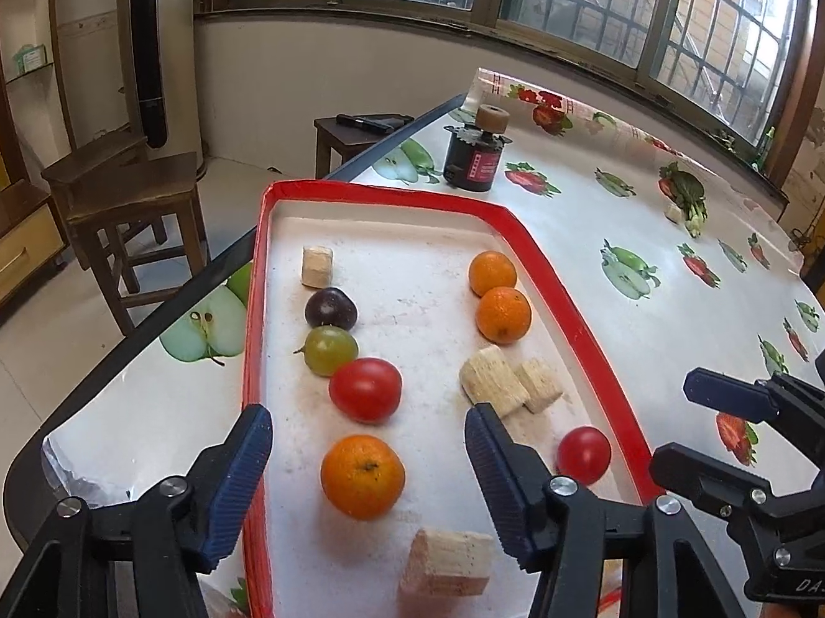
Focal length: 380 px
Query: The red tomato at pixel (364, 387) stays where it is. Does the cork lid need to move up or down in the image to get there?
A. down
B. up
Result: A
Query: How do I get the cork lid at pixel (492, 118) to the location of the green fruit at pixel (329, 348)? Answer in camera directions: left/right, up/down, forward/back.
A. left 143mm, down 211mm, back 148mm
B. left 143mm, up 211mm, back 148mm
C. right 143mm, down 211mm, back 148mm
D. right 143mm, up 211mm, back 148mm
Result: A
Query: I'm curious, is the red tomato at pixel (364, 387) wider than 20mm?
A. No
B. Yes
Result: B
